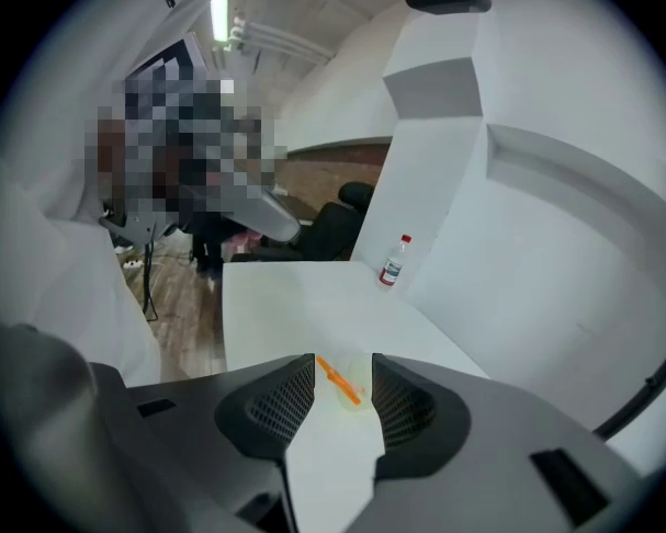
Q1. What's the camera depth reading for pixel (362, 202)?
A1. It's about 36.0 inches away.

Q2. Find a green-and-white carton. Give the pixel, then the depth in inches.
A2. This photo doesn't show any green-and-white carton.

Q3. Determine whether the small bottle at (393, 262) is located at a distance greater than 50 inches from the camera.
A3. no

